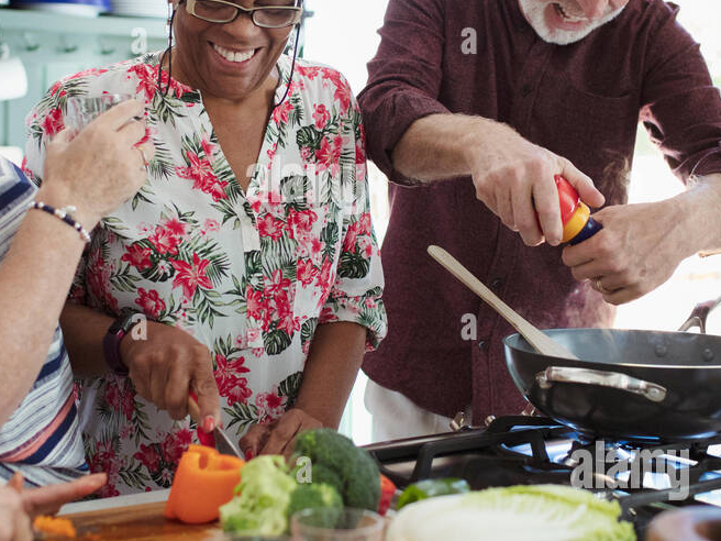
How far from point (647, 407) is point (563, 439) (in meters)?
0.27

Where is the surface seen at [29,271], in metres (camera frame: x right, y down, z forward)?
(-0.34, 0.00, 1.19)

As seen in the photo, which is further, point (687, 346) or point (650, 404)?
point (687, 346)

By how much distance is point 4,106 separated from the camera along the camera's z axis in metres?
3.74

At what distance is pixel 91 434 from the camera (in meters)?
1.73

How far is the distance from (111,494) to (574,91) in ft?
3.40

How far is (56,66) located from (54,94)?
7.53 feet

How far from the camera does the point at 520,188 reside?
1480 millimetres

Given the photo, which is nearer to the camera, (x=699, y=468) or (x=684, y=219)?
(x=699, y=468)

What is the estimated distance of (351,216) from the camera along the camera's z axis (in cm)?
179

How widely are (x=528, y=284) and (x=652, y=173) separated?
1610 millimetres

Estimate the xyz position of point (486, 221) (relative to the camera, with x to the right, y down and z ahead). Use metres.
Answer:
(0.22, -0.09, 2.04)

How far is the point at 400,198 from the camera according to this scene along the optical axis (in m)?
2.13

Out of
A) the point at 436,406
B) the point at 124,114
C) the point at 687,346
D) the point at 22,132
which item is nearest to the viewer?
the point at 124,114

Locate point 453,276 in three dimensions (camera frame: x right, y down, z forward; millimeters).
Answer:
(164, 10, 2076)

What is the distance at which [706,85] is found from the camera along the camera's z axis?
6.59ft

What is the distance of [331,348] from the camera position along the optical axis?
1.76 metres

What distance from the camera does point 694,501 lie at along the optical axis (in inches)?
50.4

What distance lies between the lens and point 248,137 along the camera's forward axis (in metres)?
1.73

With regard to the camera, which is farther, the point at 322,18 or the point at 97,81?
the point at 322,18

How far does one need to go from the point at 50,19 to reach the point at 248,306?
2.15m

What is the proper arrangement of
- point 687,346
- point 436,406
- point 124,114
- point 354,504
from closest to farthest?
point 354,504, point 124,114, point 687,346, point 436,406

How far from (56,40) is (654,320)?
84.3 inches
